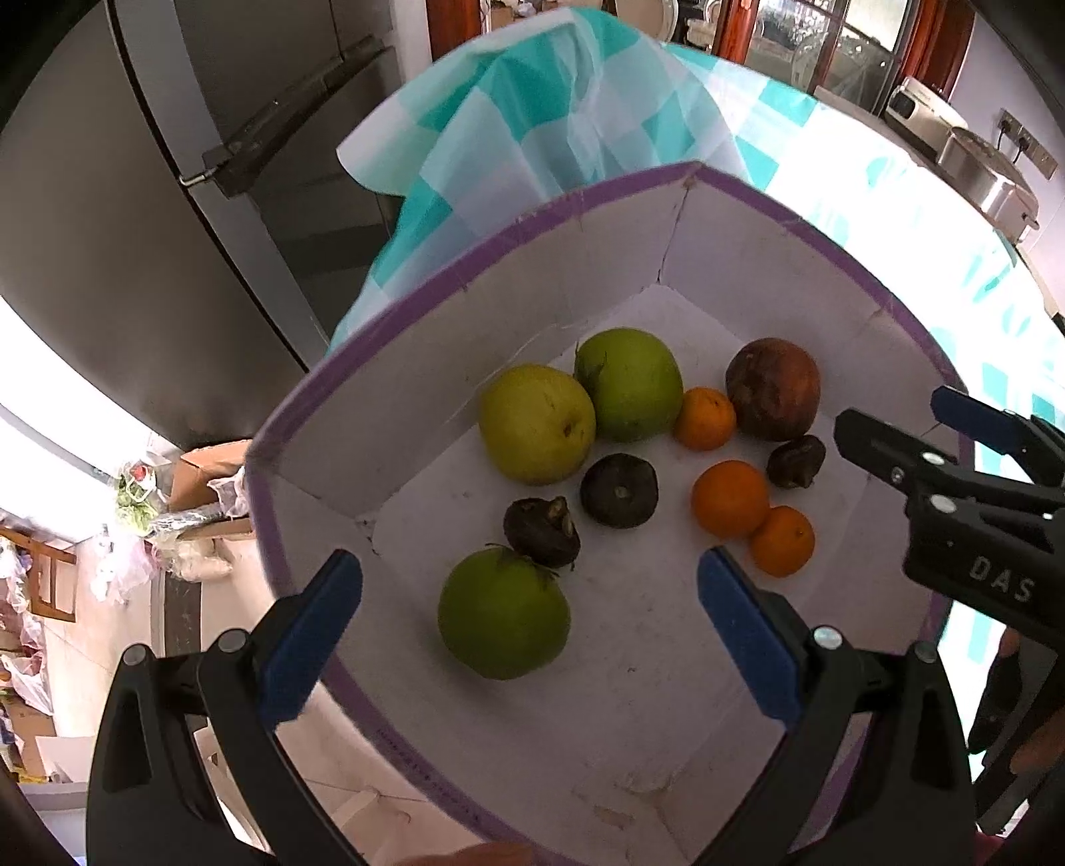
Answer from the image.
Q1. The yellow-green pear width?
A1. About 5.9 centimetres.

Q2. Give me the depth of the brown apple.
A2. About 20.8 centimetres.

